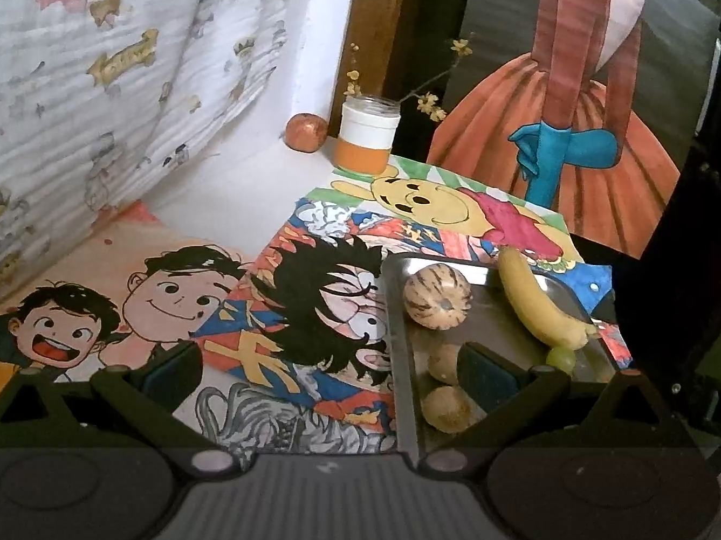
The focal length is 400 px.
If a curtain were drawn across the photo starting from the left edge, would the metal tray located at (492, 323) be hidden before the centre is?
Answer: no
To push the white patterned cloth located at (84, 26) aside, should the gripper travel along the right or left part of the frame?
Answer: left
